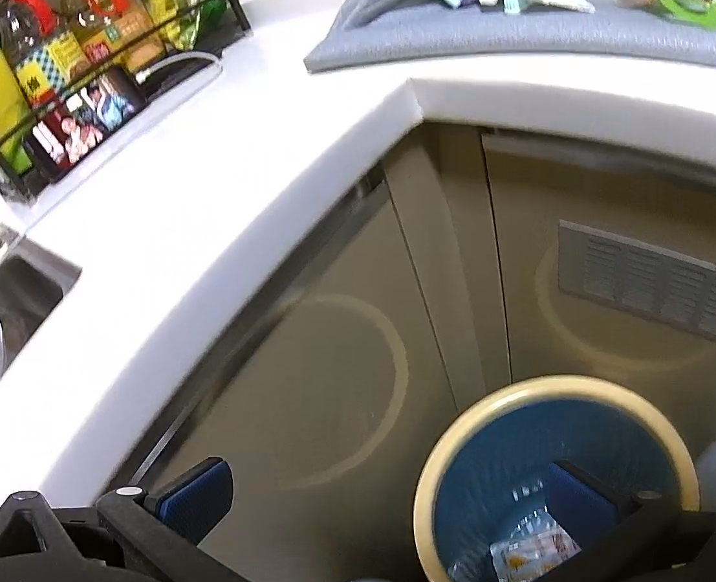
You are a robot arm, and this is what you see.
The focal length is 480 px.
Input: Find the real distance, not the image one, between the point at (x=213, y=32) and the point at (x=521, y=243).
Output: Close to 54.0 cm.
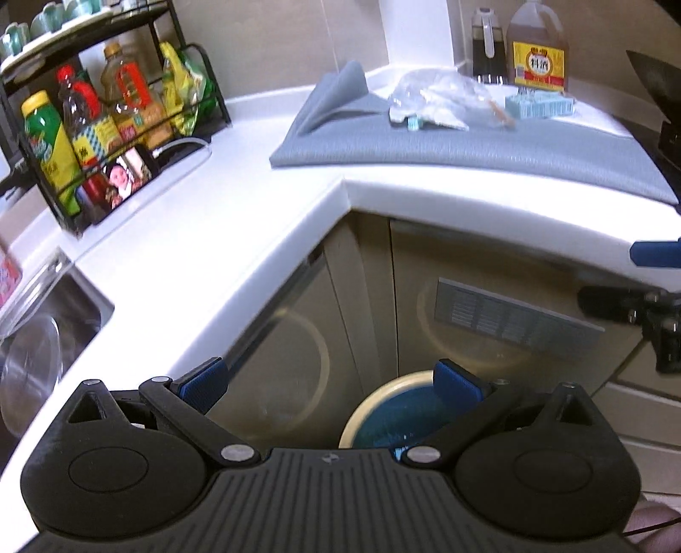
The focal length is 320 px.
Input: Find the real distance, not the image one, between the point at (x=95, y=248) and the point at (x=90, y=270).
Output: Close to 6.3 cm.
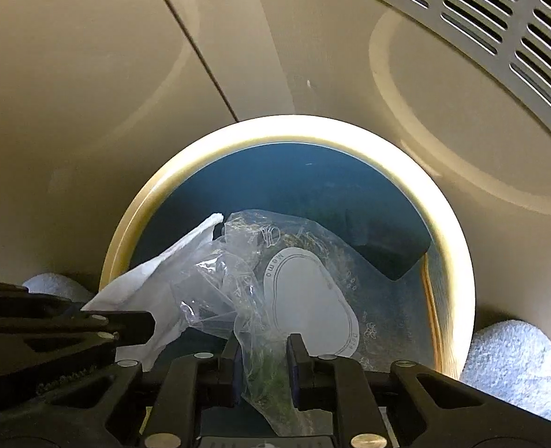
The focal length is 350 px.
Input: Find the real distance, not the image one, between the point at (x=131, y=14) and the point at (x=444, y=414).
Output: Close to 23.2 cm.
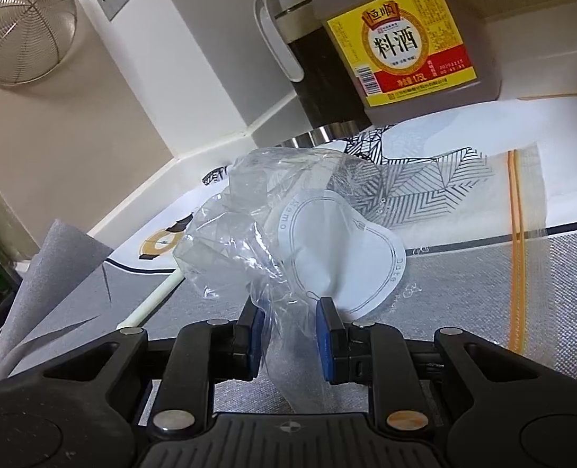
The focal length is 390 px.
Input: Find the real distance, not the image one, between the point at (x=207, y=62) and the point at (x=516, y=83).
Output: Close to 30.7 cm.
